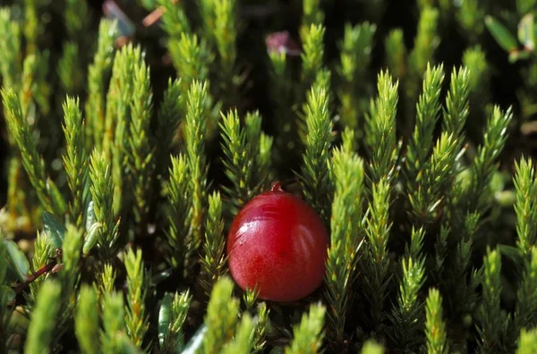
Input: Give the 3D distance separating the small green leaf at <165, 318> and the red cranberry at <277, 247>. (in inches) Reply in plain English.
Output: About 0.6 inches.
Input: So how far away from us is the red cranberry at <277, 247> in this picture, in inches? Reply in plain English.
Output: I'd say 4.5 inches.
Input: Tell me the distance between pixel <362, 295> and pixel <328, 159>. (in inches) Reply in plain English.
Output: The distance is about 0.7 inches.
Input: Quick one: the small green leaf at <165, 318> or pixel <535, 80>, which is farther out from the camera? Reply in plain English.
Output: I'd go with pixel <535, 80>.
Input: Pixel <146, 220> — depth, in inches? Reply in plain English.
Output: Around 5.1 inches.
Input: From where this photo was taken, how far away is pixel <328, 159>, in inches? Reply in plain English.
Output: Its depth is about 4.7 inches.
